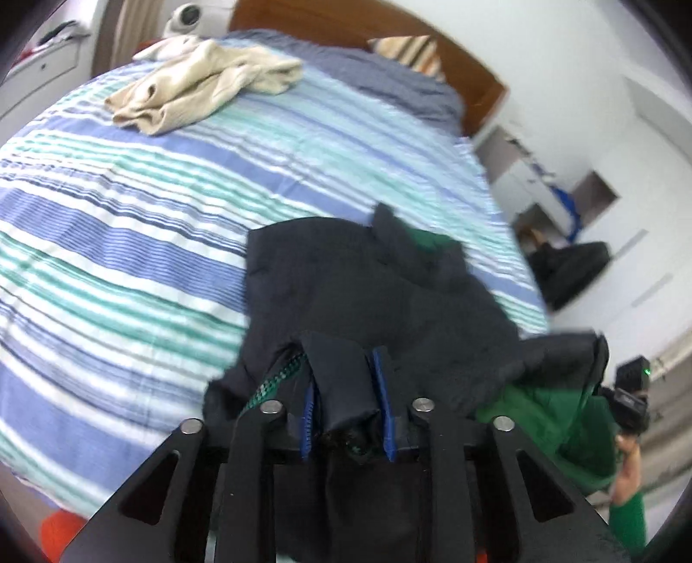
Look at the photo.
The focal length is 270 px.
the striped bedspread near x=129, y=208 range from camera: 22cm
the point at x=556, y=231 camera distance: 178cm
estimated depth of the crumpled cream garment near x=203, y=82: 38cm
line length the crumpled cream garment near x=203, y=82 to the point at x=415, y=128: 88cm
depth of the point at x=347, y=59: 104cm
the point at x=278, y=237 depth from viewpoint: 27cm
